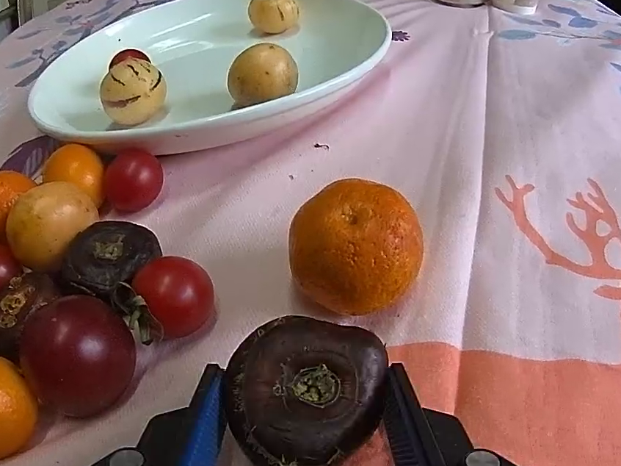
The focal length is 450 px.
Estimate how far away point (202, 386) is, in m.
0.108
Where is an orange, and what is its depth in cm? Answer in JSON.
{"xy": [354, 240], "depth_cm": 13.9}
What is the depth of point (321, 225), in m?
0.144
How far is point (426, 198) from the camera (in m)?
0.198
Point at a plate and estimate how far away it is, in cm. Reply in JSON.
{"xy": [191, 37], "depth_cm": 35.7}
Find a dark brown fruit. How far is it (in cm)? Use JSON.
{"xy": [305, 396], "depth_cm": 10.6}
